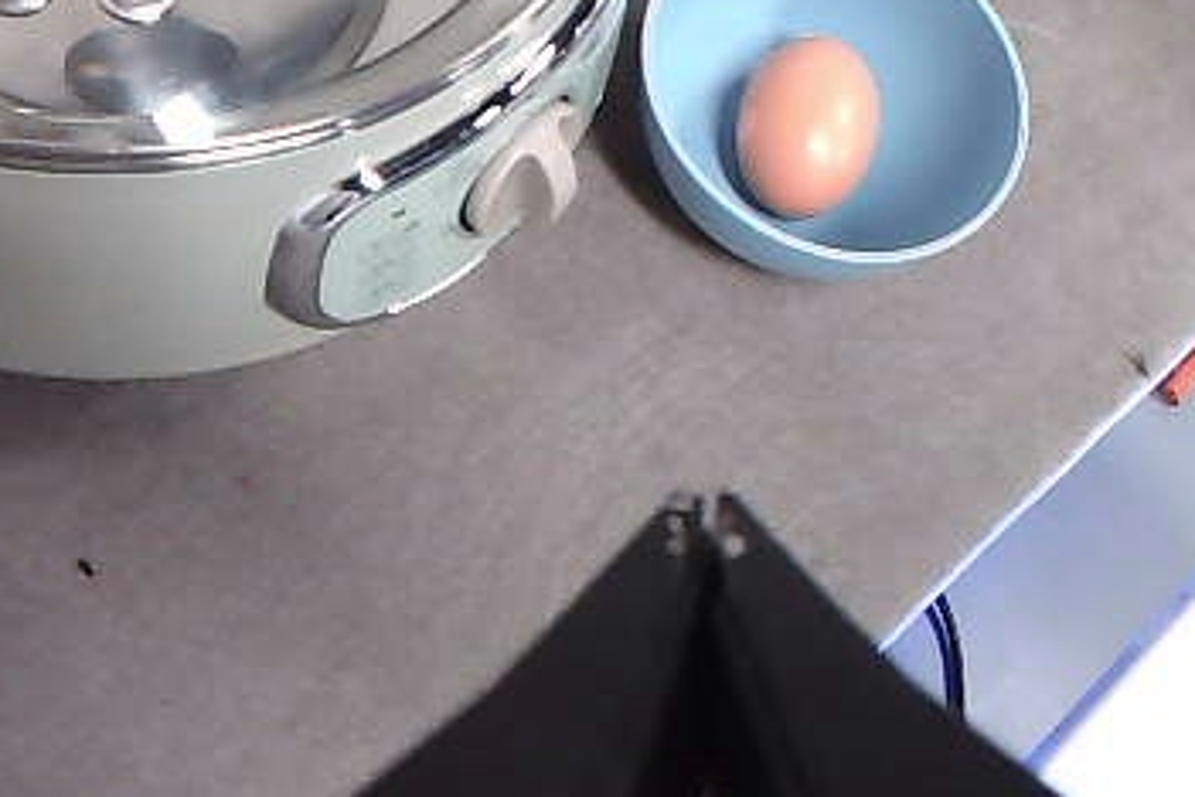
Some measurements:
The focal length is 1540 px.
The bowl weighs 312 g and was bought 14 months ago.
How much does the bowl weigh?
312 g
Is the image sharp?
No, it's somewhat blurry
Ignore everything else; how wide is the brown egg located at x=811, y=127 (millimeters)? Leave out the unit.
43
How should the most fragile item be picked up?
Gently, with a light grip
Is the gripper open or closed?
The gripper looks closed, or very nearly so.
